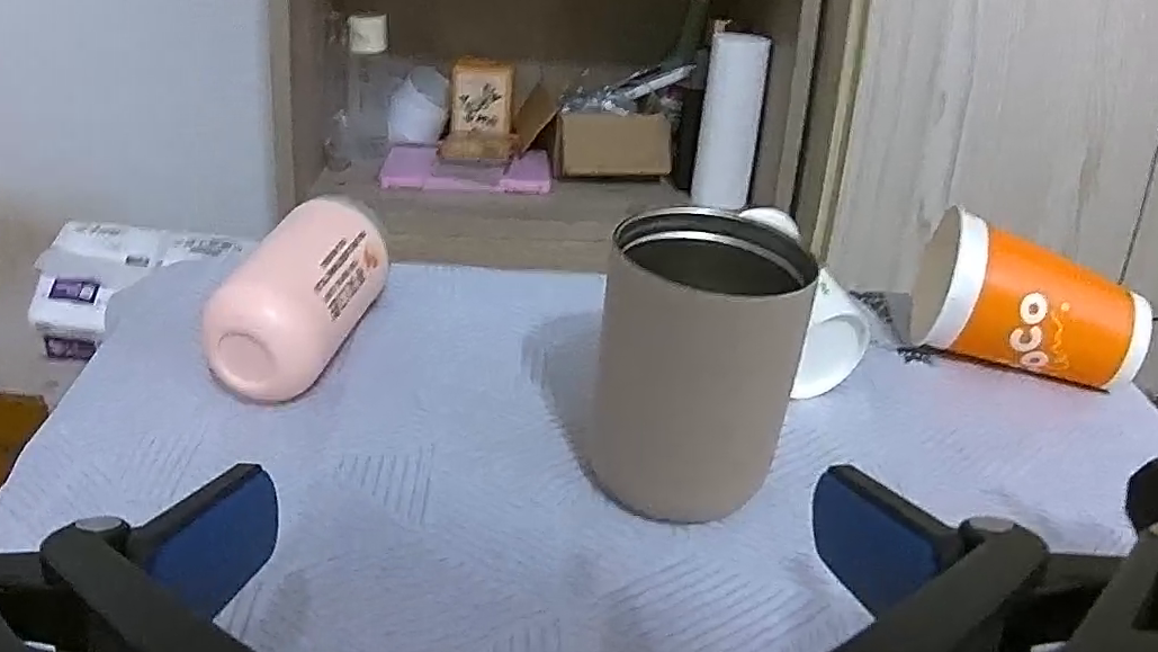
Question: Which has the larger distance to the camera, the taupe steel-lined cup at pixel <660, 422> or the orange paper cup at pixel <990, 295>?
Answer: The orange paper cup

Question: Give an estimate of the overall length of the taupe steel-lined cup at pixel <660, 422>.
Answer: 11.9cm

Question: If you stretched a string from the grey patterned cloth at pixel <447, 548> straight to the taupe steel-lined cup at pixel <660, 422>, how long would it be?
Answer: 8.9cm

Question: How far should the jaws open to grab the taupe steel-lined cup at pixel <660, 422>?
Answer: 7.0cm

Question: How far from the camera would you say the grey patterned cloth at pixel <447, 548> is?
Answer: 29.1cm

